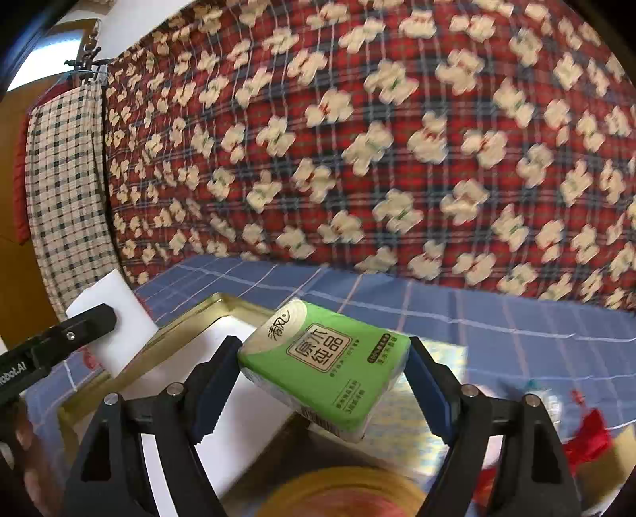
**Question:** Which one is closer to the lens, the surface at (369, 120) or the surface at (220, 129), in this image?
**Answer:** It looks like the surface at (369, 120) is nearer.

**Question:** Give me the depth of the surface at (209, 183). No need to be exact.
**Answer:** It's roughly 0.46 m from the lens.

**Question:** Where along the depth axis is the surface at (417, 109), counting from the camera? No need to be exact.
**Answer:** About 0.27 m from the camera.

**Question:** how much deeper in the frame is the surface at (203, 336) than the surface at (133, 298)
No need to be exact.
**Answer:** Around 0.16 m deeper.

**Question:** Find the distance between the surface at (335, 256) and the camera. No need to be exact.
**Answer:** Its depth is about 0.44 m.

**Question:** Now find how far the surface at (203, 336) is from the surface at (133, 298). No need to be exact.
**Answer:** ~0.18 m

